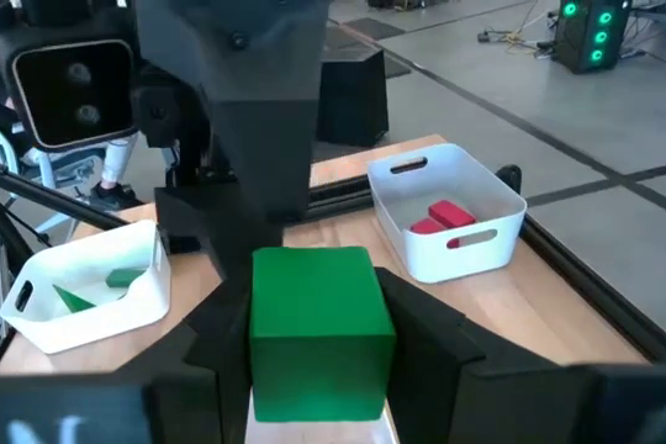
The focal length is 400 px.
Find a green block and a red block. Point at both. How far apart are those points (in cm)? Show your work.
Green block: at (321, 334), depth ≈ 8.1 cm
Red block: at (447, 213), depth ≈ 56.1 cm
Difference across the image ≈ 23.0 cm
Depth difference = 56.1 − 8.1 = 48.0 cm
Total distance = √(difference across the image² + depth difference²) = √(23.0² + 48.0²) = 53.2 cm
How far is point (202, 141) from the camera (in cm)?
18.9
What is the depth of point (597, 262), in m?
1.41
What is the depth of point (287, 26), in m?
0.13
